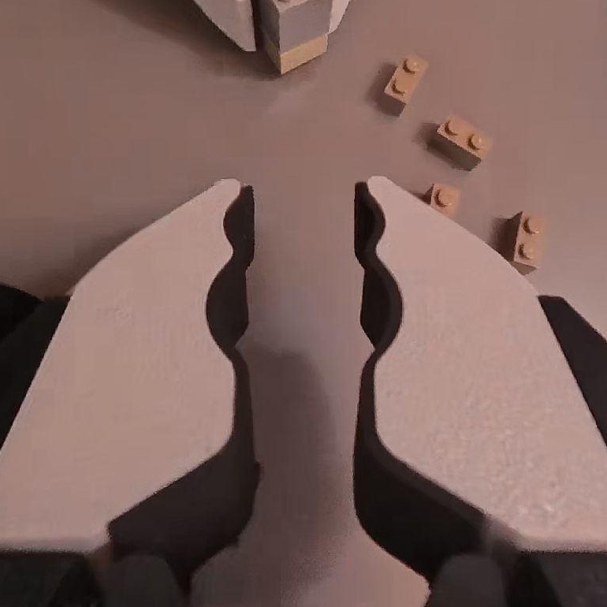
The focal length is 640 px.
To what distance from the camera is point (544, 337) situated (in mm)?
88

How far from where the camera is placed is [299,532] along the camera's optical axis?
173 millimetres

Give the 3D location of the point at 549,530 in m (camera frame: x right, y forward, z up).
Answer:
(0.025, 0.067, -0.022)

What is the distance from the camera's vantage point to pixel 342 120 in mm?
192

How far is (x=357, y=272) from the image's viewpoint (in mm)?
185

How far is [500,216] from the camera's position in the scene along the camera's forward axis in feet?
0.632

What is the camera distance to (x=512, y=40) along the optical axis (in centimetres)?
20.3

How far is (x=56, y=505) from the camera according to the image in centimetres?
6.9

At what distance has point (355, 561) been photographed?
17.4cm

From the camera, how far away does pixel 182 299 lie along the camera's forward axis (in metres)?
0.094
